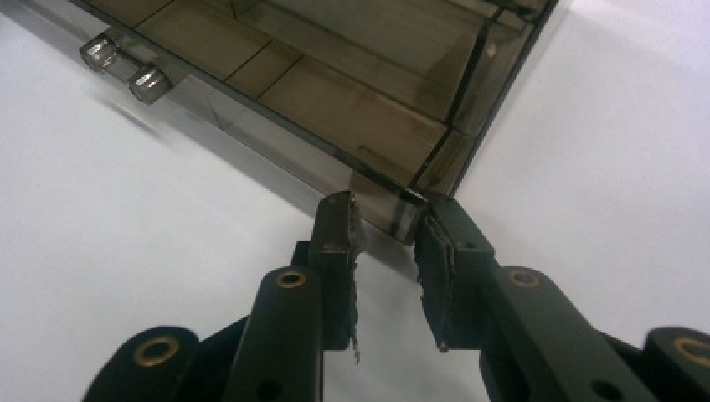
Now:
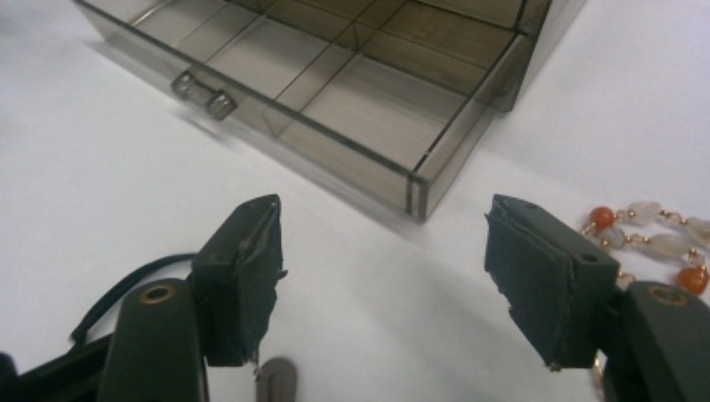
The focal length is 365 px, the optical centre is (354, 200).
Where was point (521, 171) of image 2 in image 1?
hidden
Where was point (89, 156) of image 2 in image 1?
out of view
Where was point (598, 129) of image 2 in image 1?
[552, 240]
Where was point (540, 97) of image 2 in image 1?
[483, 186]
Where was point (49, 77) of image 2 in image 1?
out of view
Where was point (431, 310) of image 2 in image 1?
out of view
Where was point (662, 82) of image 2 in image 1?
[628, 172]
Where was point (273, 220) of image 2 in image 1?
on the gripper
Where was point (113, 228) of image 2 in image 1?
out of view
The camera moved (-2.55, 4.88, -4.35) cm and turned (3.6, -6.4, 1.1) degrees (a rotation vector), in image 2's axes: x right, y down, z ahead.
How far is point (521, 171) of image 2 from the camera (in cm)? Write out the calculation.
Match in image 1: hidden, so can't triangulate
Depth ~ 14.7 cm
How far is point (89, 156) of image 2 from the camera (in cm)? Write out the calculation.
Match in image 1: out of view, so can't triangulate
Depth ~ 17.7 cm
